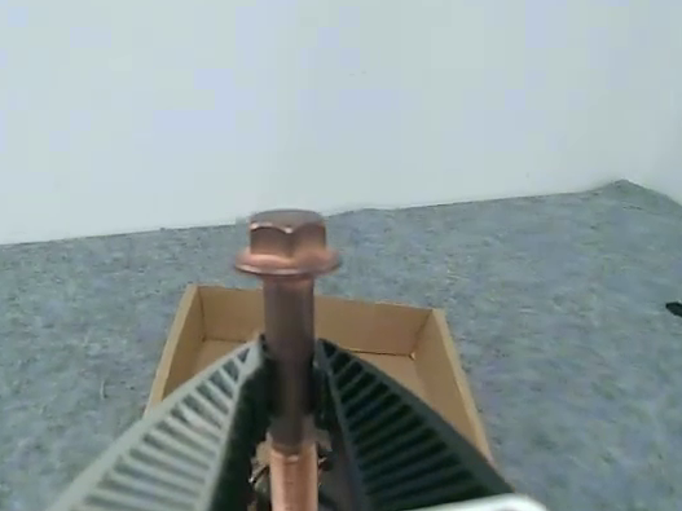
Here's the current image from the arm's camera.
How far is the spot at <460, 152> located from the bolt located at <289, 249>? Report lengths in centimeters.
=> Somewhere around 60.1 centimeters.
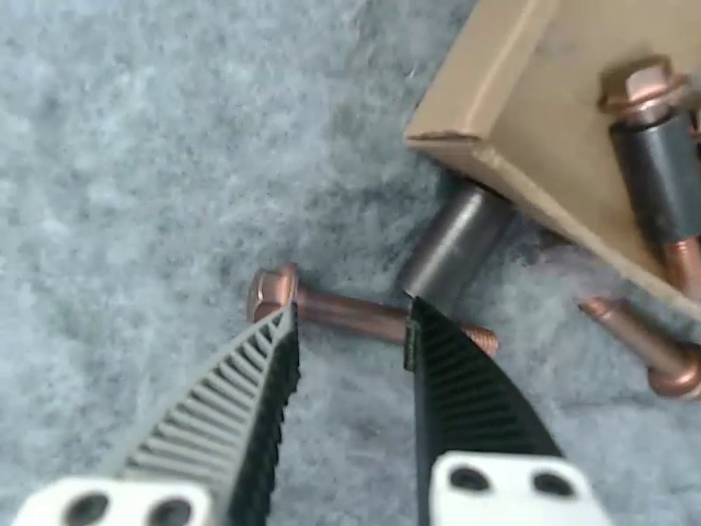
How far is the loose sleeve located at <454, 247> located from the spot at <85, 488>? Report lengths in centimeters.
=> Somewhere around 9.3 centimeters.
